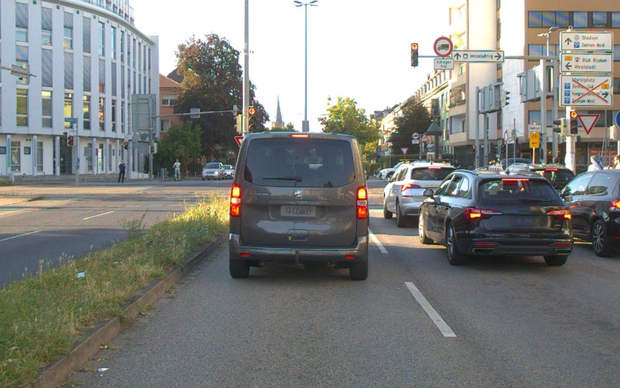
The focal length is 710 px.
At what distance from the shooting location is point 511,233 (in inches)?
399

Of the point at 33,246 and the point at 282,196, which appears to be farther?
the point at 33,246

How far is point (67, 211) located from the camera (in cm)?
2320

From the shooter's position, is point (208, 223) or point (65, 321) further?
point (208, 223)

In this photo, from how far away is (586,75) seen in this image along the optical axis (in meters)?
25.6

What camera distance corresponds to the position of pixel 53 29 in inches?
2561

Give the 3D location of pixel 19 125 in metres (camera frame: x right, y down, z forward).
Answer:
(-25.85, -5.83, 63.27)

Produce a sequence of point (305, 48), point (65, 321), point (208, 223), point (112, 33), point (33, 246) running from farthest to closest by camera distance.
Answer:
point (112, 33)
point (305, 48)
point (208, 223)
point (33, 246)
point (65, 321)

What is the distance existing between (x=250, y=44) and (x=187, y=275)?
16479 millimetres

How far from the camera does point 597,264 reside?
433 inches

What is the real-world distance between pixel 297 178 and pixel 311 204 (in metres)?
0.35

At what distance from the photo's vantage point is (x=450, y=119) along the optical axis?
7689 centimetres

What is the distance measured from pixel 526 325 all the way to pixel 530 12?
6056 centimetres

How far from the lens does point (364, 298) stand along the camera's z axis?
8288 mm

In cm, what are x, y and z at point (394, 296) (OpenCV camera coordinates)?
(100, 115, 843)

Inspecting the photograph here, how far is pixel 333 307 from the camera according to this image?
25.4 feet

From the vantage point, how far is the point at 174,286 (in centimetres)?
874

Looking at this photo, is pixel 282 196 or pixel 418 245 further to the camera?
pixel 418 245

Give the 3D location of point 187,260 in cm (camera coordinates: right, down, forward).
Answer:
(-173, 89, 1004)

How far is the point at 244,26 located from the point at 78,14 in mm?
48453

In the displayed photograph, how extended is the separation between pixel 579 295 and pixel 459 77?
2608 inches

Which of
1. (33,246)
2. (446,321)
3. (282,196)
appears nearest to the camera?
(446,321)

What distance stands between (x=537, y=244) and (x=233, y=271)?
170 inches
